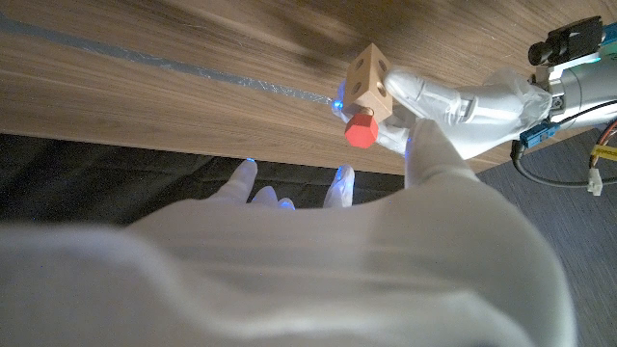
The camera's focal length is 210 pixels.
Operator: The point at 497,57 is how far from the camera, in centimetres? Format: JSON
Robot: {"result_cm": 36.1}
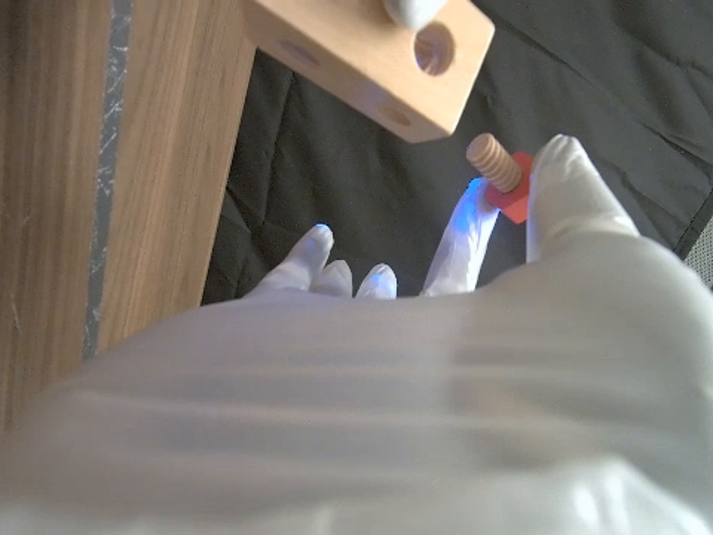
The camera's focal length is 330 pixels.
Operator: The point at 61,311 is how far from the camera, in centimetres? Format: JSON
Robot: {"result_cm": 26.3}
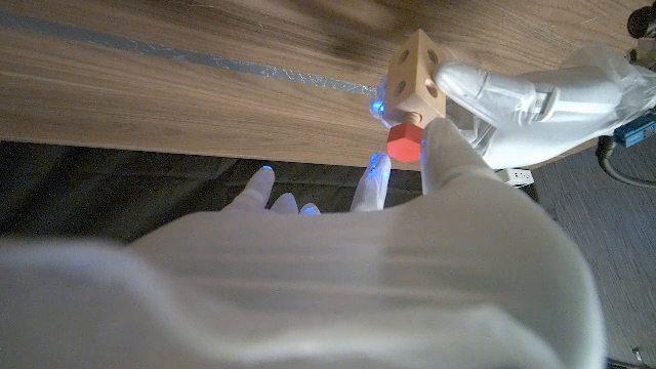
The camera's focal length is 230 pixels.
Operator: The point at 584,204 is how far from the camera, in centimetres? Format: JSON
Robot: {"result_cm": 148.5}
